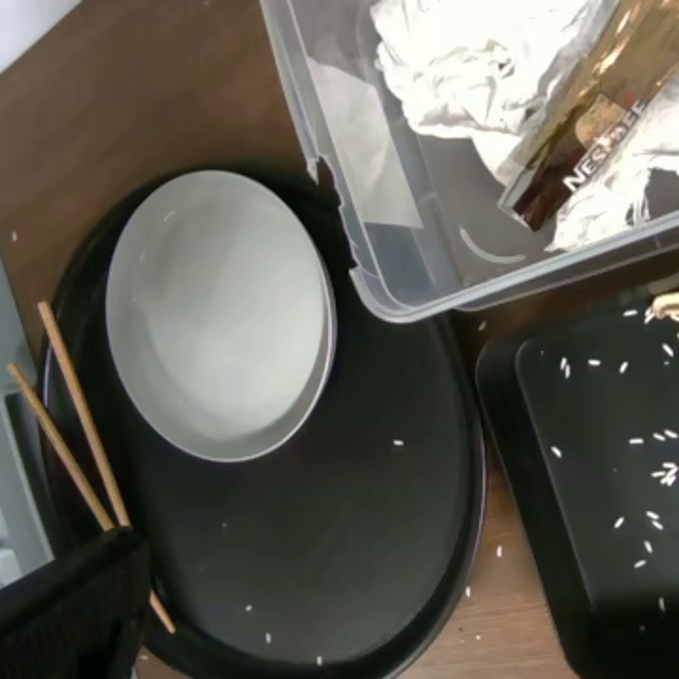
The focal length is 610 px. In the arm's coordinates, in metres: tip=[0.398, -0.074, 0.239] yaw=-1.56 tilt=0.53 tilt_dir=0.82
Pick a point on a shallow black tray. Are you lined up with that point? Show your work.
Shallow black tray: at (578, 414)
Spot straight below the gripper: (600, 377)
Gap right in the image ≈ -0.010 m
Gap up in the image ≈ -0.020 m
Image right, in the arm's axes = (cos(yaw), sin(yaw)) = (cos(-1.56), sin(-1.56)) = (0.011, -1.000)
Image up, in the arm's axes = (-sin(yaw), cos(yaw)) = (1.000, 0.011)
Move = gap right × image right + gap up × image up = -0.010 × (0.011, -1.000) + (-0.020) × (1.000, 0.011) = (-0.020, 0.010) m
Target = tip + move = (0.398, -0.074) + (-0.020, 0.010) = (0.378, -0.064) m
Distance to move = √((-0.020)² + 0.010²) = 0.022 m
Lined up (within 0.02 m)? 0.022 ≥ 0.02, so no
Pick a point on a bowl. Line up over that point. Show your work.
Bowl: at (221, 321)
Spot straight below the gripper: (600, 377)
Gap right in the image ≈ -0.248 m
Gap up in the image ≈ 0.023 m
Image right, in the arm's axes = (cos(yaw), sin(yaw)) = (cos(-1.56), sin(-1.56)) = (0.011, -1.000)
Image up, in the arm's axes = (-sin(yaw), cos(yaw)) = (1.000, 0.011)
Move = gap right × image right + gap up × image up = -0.248 × (0.011, -1.000) + 0.023 × (1.000, 0.011) = (0.020, 0.248) m
Target = tip + move = (0.398, -0.074) + (0.020, 0.248) = (0.418, 0.174) m
Distance to move = √(0.020² + 0.248²) = 0.249 m
Lined up to begin with (within 0.02 m)? 0.249 ≥ 0.02, so no
